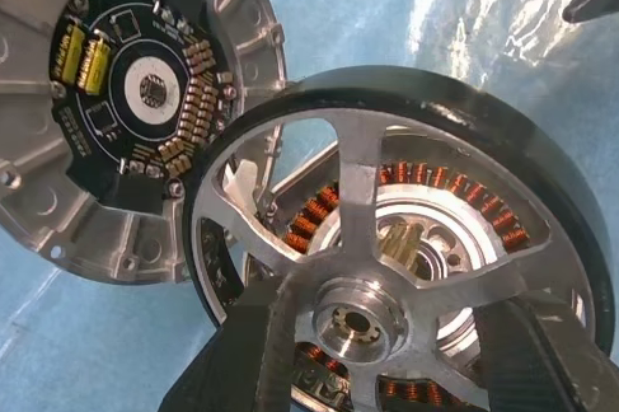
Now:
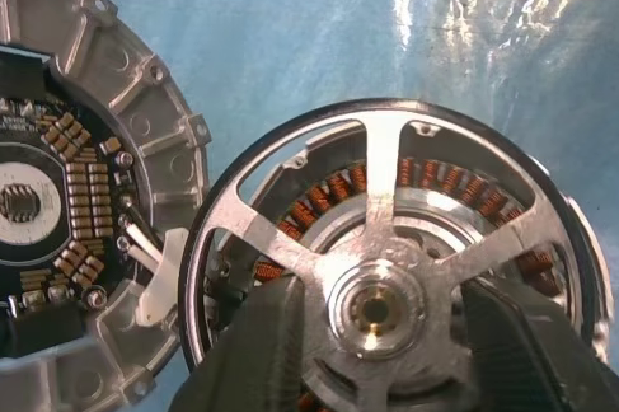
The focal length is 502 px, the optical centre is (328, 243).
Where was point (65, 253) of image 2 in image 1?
[168, 143]
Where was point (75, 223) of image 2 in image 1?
[182, 124]
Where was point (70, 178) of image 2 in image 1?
[191, 89]
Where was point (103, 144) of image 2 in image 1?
[220, 74]
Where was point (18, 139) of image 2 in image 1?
[169, 44]
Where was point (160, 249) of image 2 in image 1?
[234, 172]
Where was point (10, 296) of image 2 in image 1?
[123, 158]
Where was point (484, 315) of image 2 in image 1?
on the gripper
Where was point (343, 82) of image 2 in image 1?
hidden
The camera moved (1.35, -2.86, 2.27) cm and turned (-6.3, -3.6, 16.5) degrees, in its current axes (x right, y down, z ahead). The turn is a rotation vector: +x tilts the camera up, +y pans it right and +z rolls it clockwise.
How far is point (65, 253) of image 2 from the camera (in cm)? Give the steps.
Match in image 1: (168, 143)
Lens distortion: small
Without the rotation = (168, 143) rotated by (6.3, 3.6, -16.5) degrees = (169, 133)
Disparity in y = 133 - 253 = -120 px
Pixels from centre = 133 - 243 = -110 px
Depth = (focal length × move down - pixels from centre × move ahead) / disparity = (502 × (-2.86) - (-110) × 2.27) / (-120) = (-1435.72 - (-249.7)) / (-120) = -1186.02 / (-120) = 9.9 cm
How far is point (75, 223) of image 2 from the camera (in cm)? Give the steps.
Match in image 1: (182, 124)
Lens distortion: small
Without the rotation = (182, 124) rotated by (6.3, 3.6, -16.5) degrees = (176, 110)
Disparity in y = 110 - 223 = -113 px
Pixels from centre = 110 - 243 = -133 px
Depth = (focal length × move down - pixels from centre × move ahead) / disparity = (502 × (-2.86) - (-133) × 2.27) / (-113) = (-1435.72 - (-301.91)) / (-113) = -1133.81 / (-113) = 10.0 cm
